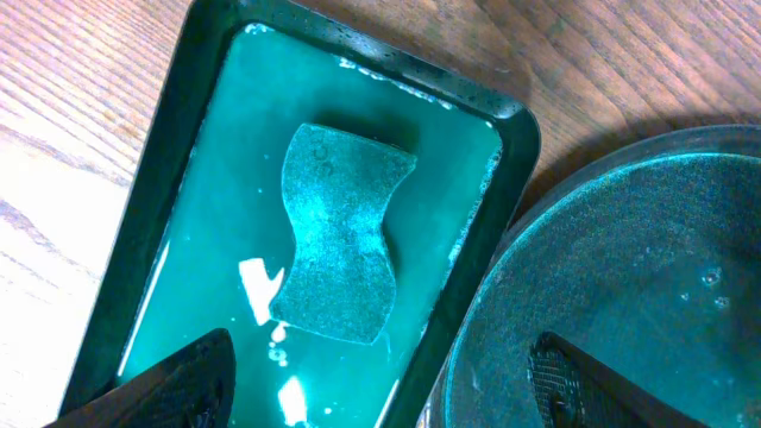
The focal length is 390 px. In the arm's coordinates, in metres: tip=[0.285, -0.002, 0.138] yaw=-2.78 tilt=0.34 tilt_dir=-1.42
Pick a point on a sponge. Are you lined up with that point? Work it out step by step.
Sponge: pixel (339, 238)
Going straight down, the gripper lands at: (365, 247)
Error right in the picture: about -0.015 m
Error up in the picture: about 0.006 m
Picture right, in the arm's axes = (cos(yaw), sin(yaw)) = (cos(-2.78), sin(-2.78)) = (-0.935, -0.354)
Picture up, in the arm's axes = (-sin(yaw), cos(yaw)) = (0.354, -0.935)
Move = error right * picture right + error up * picture up = -0.015 * (-0.935, -0.354) + 0.006 * (0.354, -0.935) = (0.016, 0.000) m
Goal = tip + move = (0.285, -0.002) + (0.016, 0.000) = (0.301, -0.002) m
Length of the move = sqrt(0.016^2 + 0.000^2) = 0.016 m
Lined up (within 0.02 m)? 0.016 < 0.02, so yes
